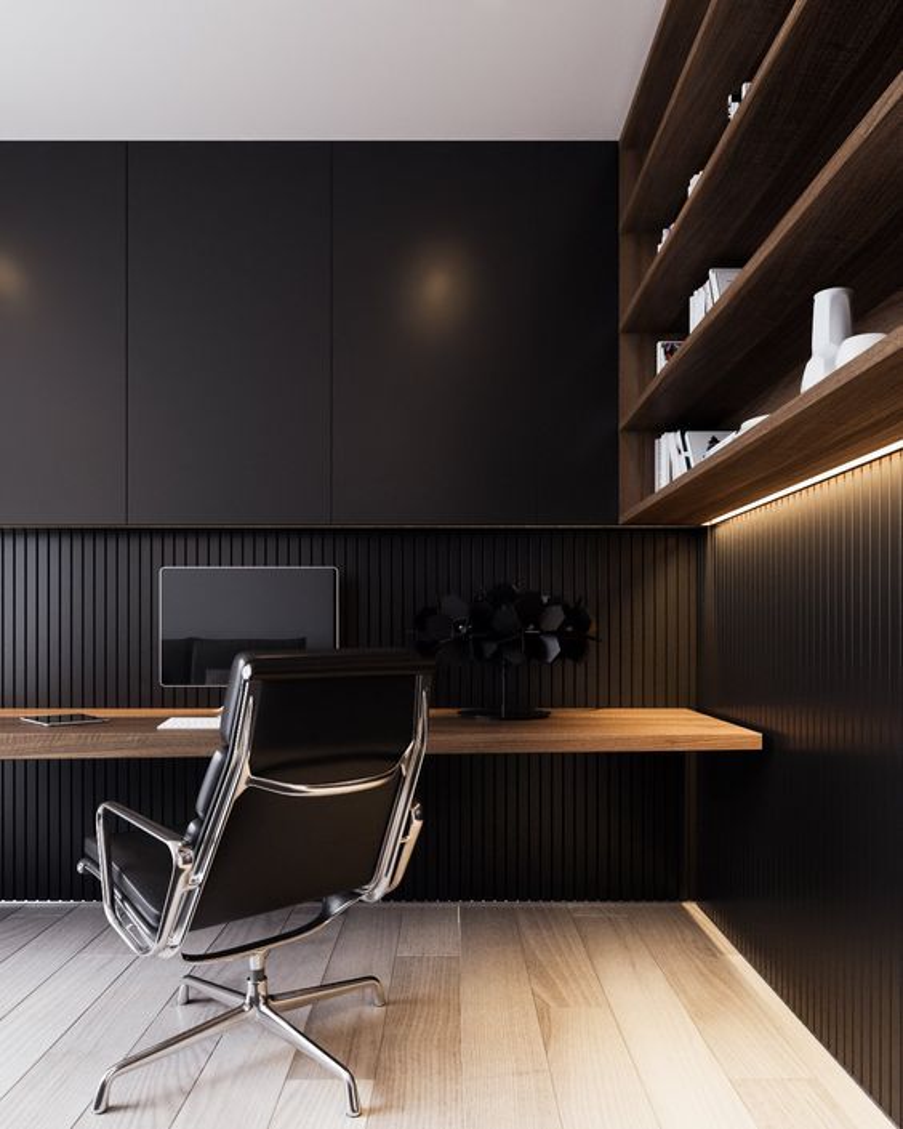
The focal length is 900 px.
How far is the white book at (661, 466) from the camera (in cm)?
304.7
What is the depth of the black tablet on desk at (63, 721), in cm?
297.6
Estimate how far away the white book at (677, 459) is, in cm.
286.3
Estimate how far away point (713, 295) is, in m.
2.475
